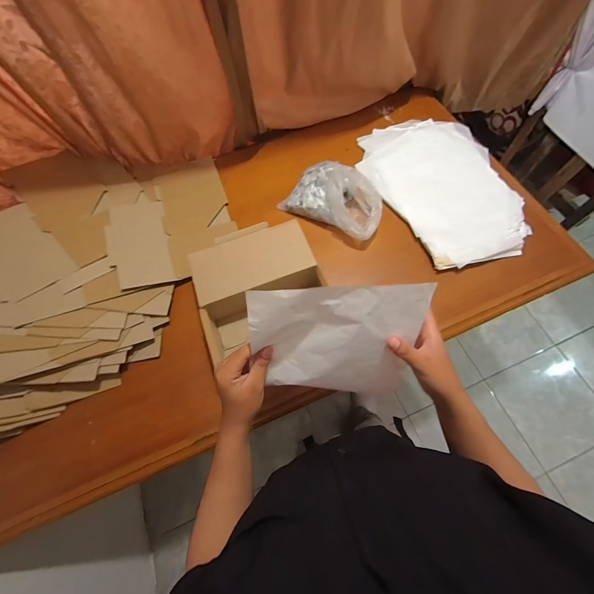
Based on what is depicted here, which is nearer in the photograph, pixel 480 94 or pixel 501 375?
pixel 480 94

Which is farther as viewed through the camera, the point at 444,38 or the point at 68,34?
the point at 444,38

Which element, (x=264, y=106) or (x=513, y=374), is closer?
(x=264, y=106)

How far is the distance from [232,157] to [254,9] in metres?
0.35

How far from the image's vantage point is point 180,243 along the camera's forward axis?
0.74m

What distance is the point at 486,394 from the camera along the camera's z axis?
1.30 meters

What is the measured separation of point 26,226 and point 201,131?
50.9 centimetres

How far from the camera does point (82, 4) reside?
0.49 m

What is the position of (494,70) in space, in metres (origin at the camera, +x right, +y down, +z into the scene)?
(0.659, -0.757, 0.931)

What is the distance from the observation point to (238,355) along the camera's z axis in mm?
326

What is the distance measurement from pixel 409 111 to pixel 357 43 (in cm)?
31.9

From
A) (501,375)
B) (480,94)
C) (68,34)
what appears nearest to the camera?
(68,34)

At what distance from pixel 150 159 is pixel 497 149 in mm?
1928

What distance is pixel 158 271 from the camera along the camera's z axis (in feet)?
2.31

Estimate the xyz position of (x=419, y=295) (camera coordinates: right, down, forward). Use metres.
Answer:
(0.139, -0.002, 0.316)

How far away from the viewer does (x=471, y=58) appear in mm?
869

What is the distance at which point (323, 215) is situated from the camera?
0.74m

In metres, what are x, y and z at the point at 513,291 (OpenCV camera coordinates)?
(0.526, -0.013, 0.676)

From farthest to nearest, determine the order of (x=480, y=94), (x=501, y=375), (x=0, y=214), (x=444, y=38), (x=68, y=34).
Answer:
(x=501, y=375), (x=480, y=94), (x=444, y=38), (x=0, y=214), (x=68, y=34)

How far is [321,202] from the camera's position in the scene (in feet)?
2.41

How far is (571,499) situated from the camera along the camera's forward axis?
3.666ft

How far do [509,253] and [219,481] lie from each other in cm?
79.1

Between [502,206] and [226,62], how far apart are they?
2.513 ft
